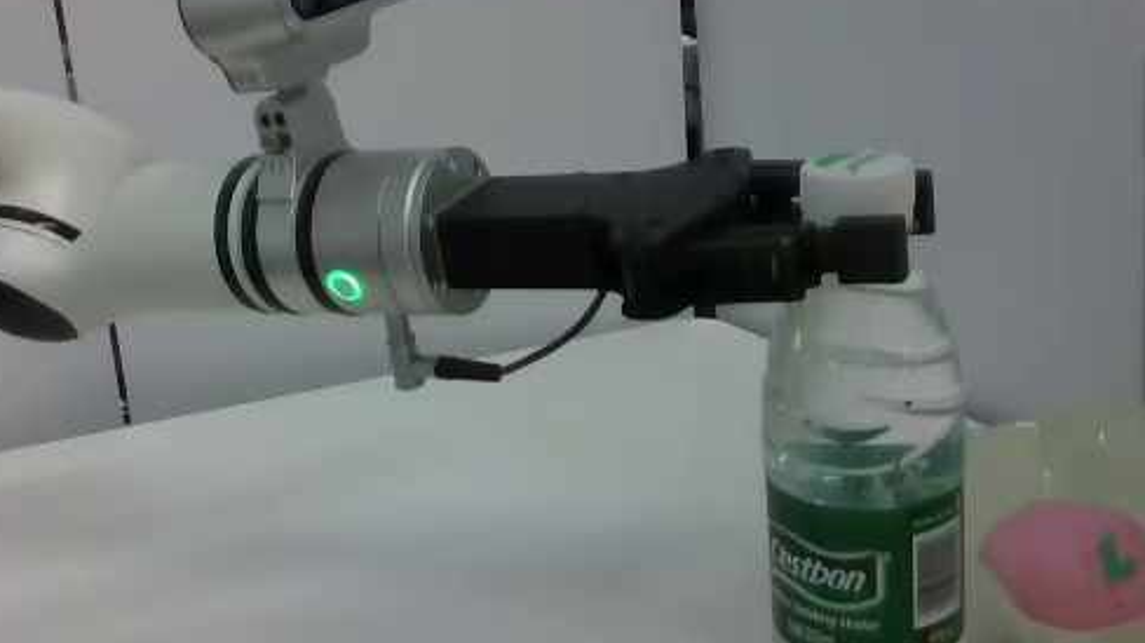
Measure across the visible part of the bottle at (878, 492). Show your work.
Actual size ≈ 5.8 cm
Edges: (768, 497), (963, 489)
Size in pixels = √((963 − 768)² + (497 − 489)²) = 195 px
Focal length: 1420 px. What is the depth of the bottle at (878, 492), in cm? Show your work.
Depth = focal length × actual size ÷ size in pixels = 1420 × 5.8 ÷ 195 = 42.2 cm
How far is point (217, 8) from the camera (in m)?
0.46
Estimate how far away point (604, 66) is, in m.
0.97
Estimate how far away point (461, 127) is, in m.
0.95
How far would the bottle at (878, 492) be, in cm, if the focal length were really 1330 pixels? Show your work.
Depth = focal length × actual size ÷ size in pixels = 1330 × 5.8 ÷ 195 = 39.6 cm
